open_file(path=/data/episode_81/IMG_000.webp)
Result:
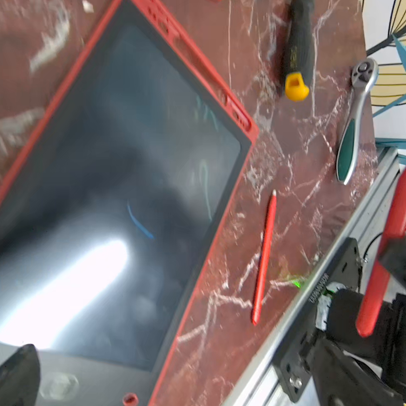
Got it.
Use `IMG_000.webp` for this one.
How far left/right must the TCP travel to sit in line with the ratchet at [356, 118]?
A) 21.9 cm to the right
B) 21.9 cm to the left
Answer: A)
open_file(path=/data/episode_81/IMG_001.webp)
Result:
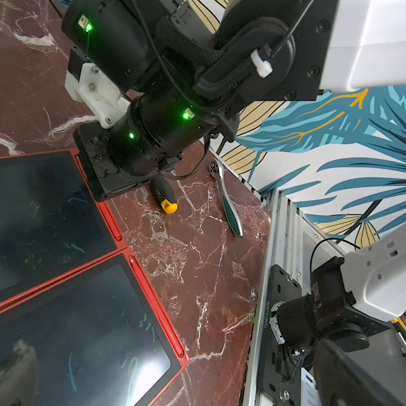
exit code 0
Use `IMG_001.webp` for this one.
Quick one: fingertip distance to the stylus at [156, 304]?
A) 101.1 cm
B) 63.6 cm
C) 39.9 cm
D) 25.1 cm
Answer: D)
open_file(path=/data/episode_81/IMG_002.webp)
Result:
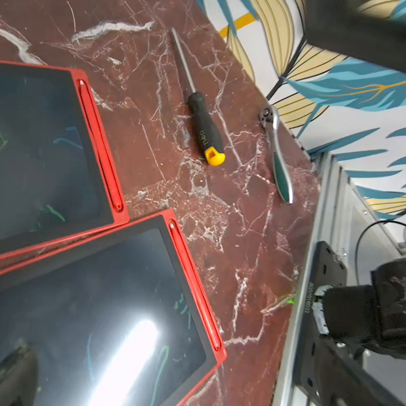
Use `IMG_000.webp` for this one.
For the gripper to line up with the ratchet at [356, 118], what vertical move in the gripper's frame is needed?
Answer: 1.2 cm up
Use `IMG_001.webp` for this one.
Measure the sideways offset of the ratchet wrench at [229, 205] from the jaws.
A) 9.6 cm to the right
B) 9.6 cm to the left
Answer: A)
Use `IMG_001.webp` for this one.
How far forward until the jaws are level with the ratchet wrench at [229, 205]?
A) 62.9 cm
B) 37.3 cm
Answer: B)
